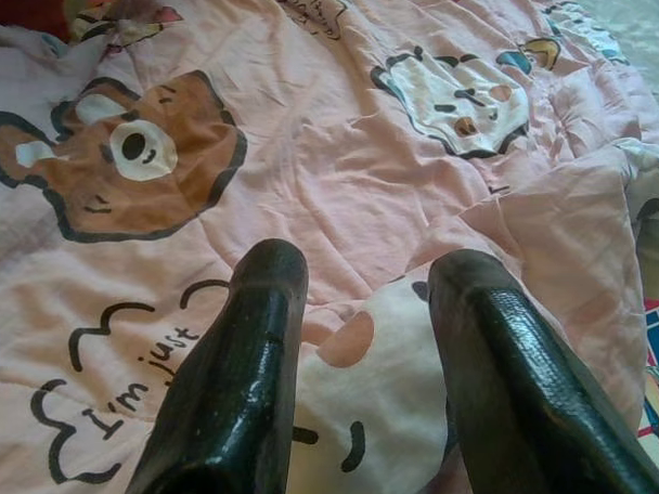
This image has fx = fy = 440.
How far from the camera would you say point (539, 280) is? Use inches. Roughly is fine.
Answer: 10 inches
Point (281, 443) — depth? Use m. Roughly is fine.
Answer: 0.06 metres
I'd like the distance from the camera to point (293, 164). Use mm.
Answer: 367 millimetres
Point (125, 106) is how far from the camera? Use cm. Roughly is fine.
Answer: 38 centimetres
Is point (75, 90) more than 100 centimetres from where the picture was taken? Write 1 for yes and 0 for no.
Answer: 0
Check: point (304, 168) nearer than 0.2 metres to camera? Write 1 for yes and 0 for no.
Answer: 0
